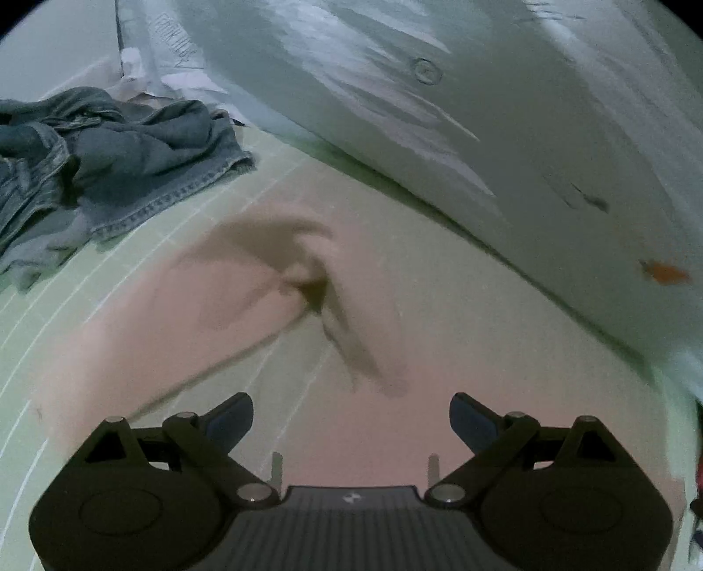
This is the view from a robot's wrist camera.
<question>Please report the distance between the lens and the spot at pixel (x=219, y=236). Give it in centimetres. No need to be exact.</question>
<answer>29 centimetres</answer>
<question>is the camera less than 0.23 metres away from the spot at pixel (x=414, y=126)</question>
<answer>no</answer>
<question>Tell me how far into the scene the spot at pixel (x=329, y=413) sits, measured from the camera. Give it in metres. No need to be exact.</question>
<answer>0.23 metres</answer>
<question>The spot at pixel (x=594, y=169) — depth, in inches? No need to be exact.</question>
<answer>8 inches</answer>
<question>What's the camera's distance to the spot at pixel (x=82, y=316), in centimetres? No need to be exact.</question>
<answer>21 centimetres</answer>
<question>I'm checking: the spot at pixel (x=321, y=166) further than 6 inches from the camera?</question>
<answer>yes</answer>
